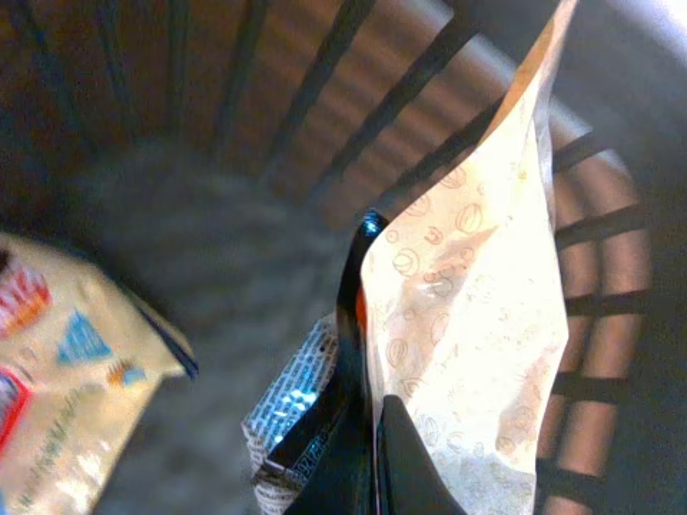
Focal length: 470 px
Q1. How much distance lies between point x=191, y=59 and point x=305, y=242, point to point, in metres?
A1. About 0.150 meters

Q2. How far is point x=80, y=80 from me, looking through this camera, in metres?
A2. About 0.231 meters

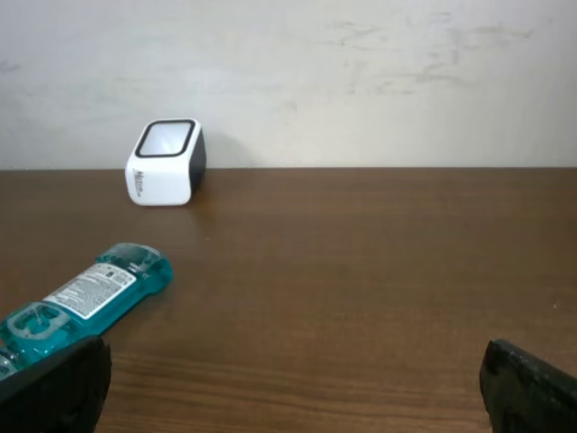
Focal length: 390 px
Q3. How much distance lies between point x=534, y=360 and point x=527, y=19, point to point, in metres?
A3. About 0.559 meters

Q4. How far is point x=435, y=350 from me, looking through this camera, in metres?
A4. About 0.301 meters

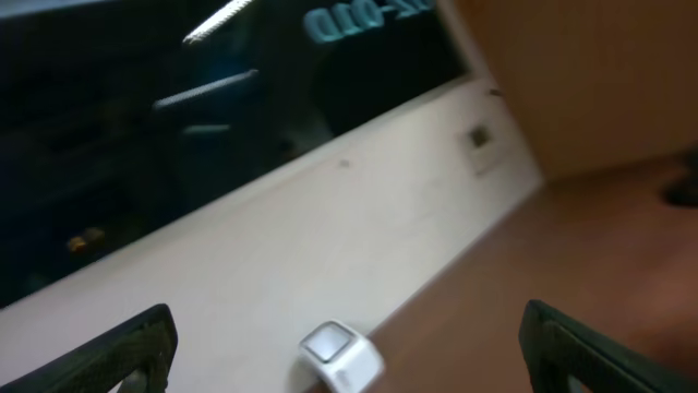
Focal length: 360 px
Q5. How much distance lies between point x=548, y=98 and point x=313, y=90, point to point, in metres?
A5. About 0.631 meters

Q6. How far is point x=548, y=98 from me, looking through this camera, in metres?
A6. About 0.937 meters

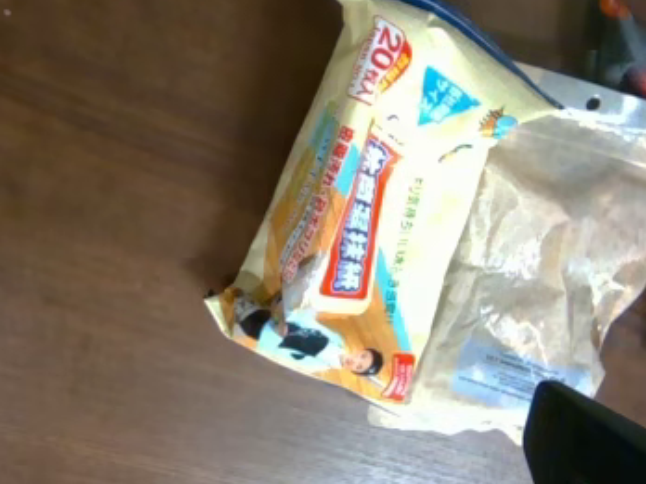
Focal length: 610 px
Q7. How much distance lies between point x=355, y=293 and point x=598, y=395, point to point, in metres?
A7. About 0.220 meters

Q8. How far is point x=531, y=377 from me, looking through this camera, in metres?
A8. About 0.374 meters

